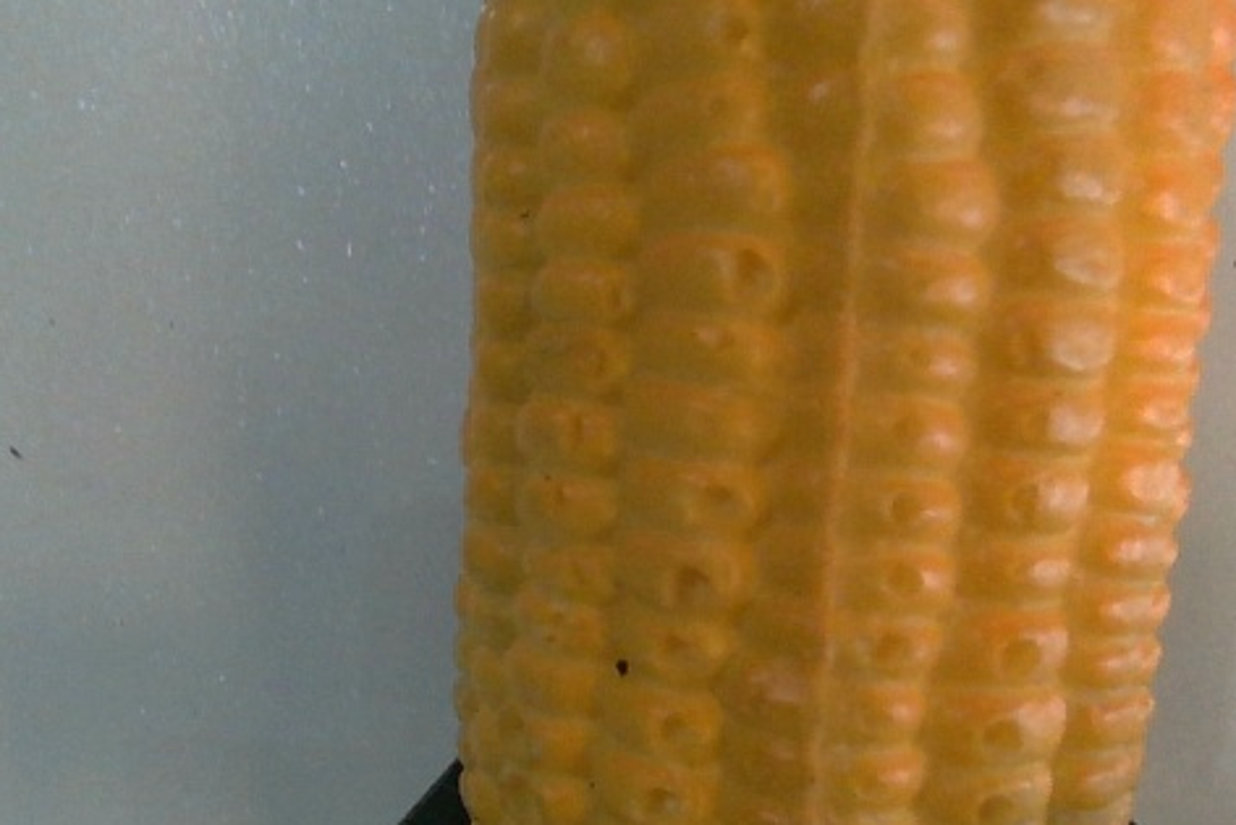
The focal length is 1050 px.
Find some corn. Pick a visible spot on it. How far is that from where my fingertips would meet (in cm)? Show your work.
Where the fingertips would meet: pixel (750, 747), depth ≈ 10.0 cm
Corn: pixel (852, 147), depth ≈ 5.6 cm
Forward = object depth − fingertip depth = 5.6 − 10.0 = -4.4 cm
Right of the fingertips ≈ 0.2 cm
Down from the fingertips ≈ -4.2 cm
Distance = √(forward² + right² + down²) = √((-4.4)² + 0.2² + (-4.2)²) = 6.1 cm
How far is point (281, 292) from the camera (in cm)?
10.8
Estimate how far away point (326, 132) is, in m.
0.105
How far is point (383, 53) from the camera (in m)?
0.104
